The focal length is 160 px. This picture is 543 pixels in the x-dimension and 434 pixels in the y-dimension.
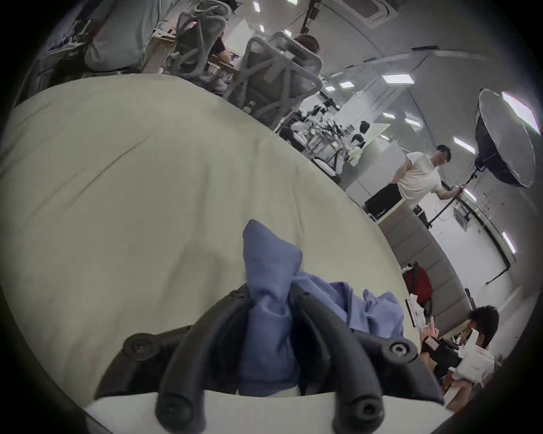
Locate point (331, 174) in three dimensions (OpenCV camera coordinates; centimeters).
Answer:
(110.1, -80.3, 279.5)

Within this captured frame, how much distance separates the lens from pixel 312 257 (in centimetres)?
27.6

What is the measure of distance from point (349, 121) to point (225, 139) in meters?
5.77

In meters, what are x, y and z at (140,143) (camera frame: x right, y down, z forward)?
(-0.202, -0.115, 0.176)

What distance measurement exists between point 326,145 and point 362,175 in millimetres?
1103

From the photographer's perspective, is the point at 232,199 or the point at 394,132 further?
the point at 394,132

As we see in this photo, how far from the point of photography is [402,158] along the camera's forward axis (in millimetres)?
2470

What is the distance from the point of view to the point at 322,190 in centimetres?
65.1

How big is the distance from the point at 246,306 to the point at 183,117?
0.43 m

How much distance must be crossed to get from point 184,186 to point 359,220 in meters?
0.84

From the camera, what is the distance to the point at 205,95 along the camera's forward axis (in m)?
0.59

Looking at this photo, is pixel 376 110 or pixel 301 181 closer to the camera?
pixel 301 181

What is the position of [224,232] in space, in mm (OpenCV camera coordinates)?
(-58, 18, 190)

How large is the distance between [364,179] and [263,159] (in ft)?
10.47

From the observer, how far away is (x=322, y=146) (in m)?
3.47

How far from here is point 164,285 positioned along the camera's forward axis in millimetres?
108

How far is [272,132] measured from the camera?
0.86m

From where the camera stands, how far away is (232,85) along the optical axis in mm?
824

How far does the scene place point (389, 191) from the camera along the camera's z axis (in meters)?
1.40

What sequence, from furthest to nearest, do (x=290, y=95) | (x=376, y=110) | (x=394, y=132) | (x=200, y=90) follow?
(x=394, y=132) > (x=376, y=110) > (x=290, y=95) > (x=200, y=90)

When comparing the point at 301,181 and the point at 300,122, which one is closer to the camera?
the point at 301,181

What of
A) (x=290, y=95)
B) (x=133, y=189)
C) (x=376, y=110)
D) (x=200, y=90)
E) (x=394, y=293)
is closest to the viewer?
(x=133, y=189)

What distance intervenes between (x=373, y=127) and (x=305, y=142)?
1825 millimetres
